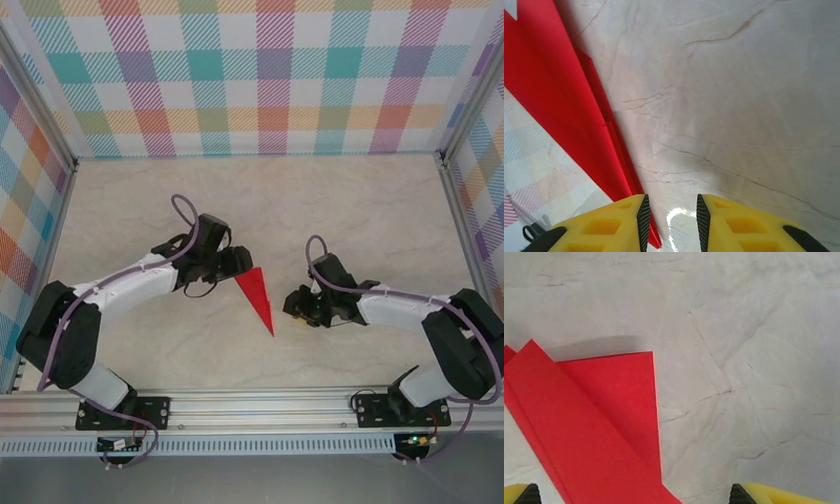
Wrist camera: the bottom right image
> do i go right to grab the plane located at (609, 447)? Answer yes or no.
no
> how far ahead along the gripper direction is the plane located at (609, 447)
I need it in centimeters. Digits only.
7.5
